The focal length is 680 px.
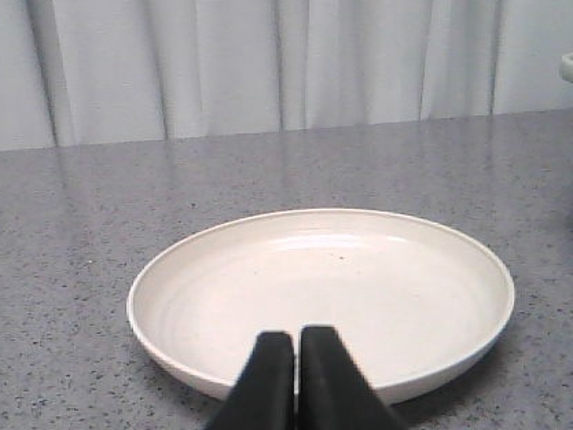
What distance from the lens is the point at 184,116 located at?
764mm

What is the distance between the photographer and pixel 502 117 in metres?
0.774

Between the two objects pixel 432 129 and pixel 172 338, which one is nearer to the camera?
pixel 172 338

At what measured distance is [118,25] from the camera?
2.342ft

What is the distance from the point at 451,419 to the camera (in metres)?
0.292

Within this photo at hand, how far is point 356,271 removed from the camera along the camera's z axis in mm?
410

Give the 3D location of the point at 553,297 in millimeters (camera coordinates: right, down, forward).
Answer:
(147, 46, 382)

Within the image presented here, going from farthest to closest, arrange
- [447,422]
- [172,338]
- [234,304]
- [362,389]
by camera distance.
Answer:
1. [234,304]
2. [172,338]
3. [447,422]
4. [362,389]

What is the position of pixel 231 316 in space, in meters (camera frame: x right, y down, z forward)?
(-0.029, 0.055, 0.371)

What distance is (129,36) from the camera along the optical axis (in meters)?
0.720

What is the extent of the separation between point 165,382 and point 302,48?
502 mm

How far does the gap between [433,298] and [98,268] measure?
8.67 inches

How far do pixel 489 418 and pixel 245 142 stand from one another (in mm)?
493

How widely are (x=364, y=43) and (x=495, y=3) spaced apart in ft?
0.487

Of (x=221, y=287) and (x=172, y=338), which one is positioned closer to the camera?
(x=172, y=338)

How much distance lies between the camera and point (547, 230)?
46.9 cm

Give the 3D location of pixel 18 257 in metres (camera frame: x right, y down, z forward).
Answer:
(-0.186, 0.030, 0.482)

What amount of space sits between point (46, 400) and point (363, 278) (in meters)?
0.182

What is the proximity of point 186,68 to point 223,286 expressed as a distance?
1.341 feet

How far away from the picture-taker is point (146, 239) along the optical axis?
496mm

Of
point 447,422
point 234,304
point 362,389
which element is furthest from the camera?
point 234,304

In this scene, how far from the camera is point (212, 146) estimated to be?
72.6 cm
